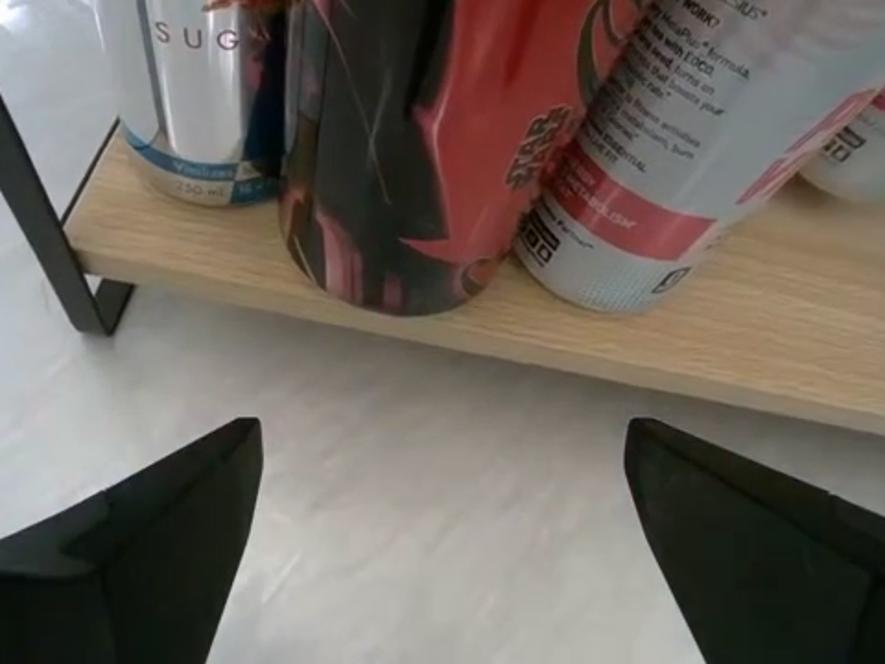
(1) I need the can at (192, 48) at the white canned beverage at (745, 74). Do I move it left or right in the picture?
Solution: right
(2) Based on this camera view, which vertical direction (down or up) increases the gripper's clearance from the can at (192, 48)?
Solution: down
